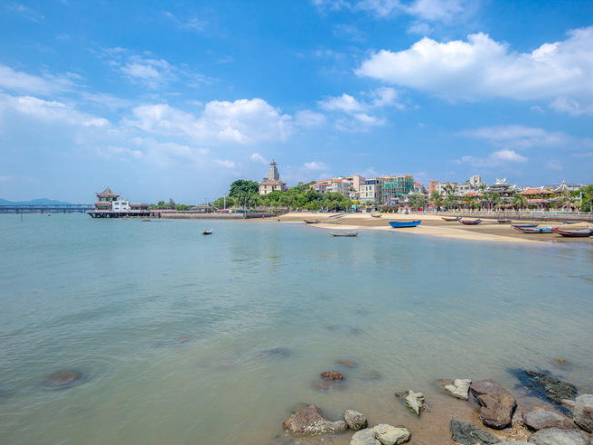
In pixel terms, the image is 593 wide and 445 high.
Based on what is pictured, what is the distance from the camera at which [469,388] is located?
740cm

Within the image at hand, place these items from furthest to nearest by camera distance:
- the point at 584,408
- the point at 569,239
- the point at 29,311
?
the point at 569,239
the point at 29,311
the point at 584,408

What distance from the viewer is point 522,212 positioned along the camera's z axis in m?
78.1

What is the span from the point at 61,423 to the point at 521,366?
10.9m

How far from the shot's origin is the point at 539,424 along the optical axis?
601 centimetres

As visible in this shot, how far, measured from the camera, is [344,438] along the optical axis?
19.6 ft

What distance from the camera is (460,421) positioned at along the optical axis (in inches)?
246

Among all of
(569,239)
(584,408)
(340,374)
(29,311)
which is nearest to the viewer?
(584,408)

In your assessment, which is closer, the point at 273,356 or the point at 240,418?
the point at 240,418

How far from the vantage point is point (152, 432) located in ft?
21.1

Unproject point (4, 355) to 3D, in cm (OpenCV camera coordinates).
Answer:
(-878, 399, 990)

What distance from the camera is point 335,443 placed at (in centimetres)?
585

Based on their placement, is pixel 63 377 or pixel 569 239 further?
pixel 569 239

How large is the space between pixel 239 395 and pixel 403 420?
142 inches

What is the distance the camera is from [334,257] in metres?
29.1

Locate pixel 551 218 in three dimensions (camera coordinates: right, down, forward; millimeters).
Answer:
(46832, -687, 60251)

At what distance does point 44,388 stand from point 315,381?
21.7ft

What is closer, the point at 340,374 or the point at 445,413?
the point at 445,413

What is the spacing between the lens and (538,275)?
2057cm

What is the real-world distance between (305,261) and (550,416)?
20.9m

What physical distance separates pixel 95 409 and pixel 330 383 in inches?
207

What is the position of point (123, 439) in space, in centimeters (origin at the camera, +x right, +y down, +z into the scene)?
(-328, 411, 624)

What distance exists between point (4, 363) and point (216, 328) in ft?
19.4
